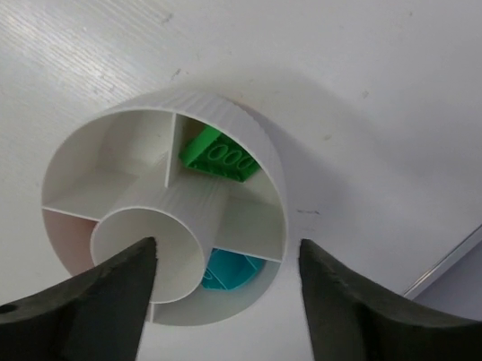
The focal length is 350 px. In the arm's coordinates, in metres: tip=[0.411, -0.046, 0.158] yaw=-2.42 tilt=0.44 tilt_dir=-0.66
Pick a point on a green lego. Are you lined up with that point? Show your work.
Green lego: at (218, 155)
Spot straight below the gripper: (244, 168)
Error right in the image ≈ -0.014 m
Error up in the image ≈ 0.016 m
Image right, in the arm's axes = (cos(yaw), sin(yaw)) = (cos(-2.42), sin(-2.42)) = (-0.751, -0.661)
Image up, in the arm's axes = (-sin(yaw), cos(yaw)) = (0.661, -0.751)
Move = error right · image right + error up · image up = -0.014 · (-0.751, -0.661) + 0.016 · (0.661, -0.751) = (0.021, -0.003) m
New position = tip + move = (0.411, -0.046) + (0.021, -0.003) = (0.432, -0.049) m
Length of the move = √(0.021² + (-0.003)²) = 0.021 m
Lined up (within 0.02 m)? 0.021 ≥ 0.02, so no
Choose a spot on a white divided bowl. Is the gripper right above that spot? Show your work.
White divided bowl: at (275, 182)
Spot straight below the gripper: (244, 168)
Error right in the image ≈ 0.020 m
Error up in the image ≈ 0.009 m (as if seen from straight overhead; perspective puts the point's pixel below the landing spot)
Image right, in the arm's axes = (cos(yaw), sin(yaw)) = (cos(-2.42), sin(-2.42)) = (-0.751, -0.661)
Image up, in the arm's axes = (-sin(yaw), cos(yaw)) = (0.661, -0.751)
Move = error right · image right + error up · image up = 0.020 · (-0.751, -0.661) + 0.009 · (0.661, -0.751) = (-0.009, -0.020) m
New position = tip + move = (0.411, -0.046) + (-0.009, -0.020) = (0.402, -0.066) m
Length of the move = √((-0.009)² + (-0.020)²) = 0.022 m
Lined up (within 0.02 m)? 0.022 ≥ 0.02, so no
